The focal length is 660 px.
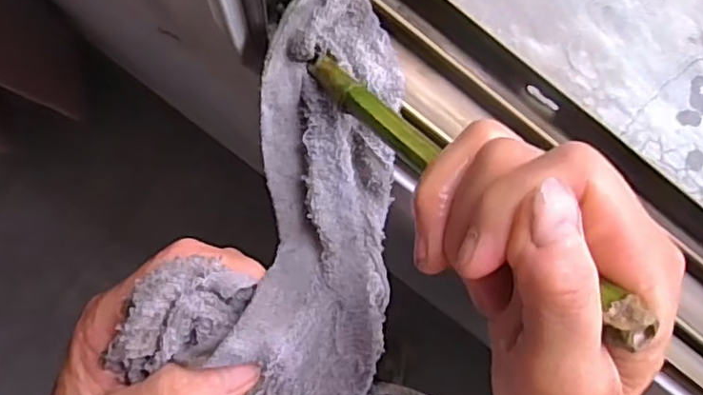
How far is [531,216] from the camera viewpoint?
17.2 centimetres

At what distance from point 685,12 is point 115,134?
1.046 metres

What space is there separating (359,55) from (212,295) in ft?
0.413

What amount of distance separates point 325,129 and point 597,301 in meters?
0.150

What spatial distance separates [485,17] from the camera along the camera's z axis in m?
0.323

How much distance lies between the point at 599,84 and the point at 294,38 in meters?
0.155

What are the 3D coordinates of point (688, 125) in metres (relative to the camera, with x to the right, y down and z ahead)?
(0.173, -0.037, 0.331)

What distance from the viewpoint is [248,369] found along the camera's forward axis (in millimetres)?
236

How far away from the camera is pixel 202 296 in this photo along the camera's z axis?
0.788 feet

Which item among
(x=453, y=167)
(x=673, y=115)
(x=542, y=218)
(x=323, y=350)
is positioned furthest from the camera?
(x=673, y=115)

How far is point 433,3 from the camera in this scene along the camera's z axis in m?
0.313

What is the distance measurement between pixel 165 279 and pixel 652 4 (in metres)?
0.276

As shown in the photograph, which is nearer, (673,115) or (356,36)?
(356,36)

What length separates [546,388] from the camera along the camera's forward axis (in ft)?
0.584

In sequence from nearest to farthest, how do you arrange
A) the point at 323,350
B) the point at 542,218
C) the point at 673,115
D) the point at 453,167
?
the point at 542,218
the point at 453,167
the point at 323,350
the point at 673,115

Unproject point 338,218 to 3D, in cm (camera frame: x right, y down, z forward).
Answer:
(-0.5, 0.9, 28.1)

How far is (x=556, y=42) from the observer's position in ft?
1.079

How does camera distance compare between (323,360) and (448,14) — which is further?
(448,14)

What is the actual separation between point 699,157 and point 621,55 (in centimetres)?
6.6

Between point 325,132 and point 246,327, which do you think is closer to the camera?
point 246,327

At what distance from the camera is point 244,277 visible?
0.244m

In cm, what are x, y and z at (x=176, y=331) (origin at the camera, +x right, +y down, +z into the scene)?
(-6.2, 4.8, 23.3)

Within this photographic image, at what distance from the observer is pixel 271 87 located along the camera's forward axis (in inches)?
11.29
